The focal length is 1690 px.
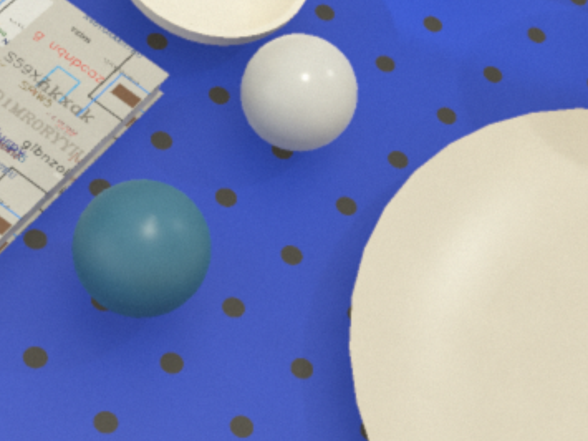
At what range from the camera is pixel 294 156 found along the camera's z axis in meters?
0.684

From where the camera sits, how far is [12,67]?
25.82 inches

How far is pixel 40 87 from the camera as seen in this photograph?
65.4cm

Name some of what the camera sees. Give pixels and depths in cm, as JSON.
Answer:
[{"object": "ball", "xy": [141, 247], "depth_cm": 58.9}]

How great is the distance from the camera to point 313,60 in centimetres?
65.2
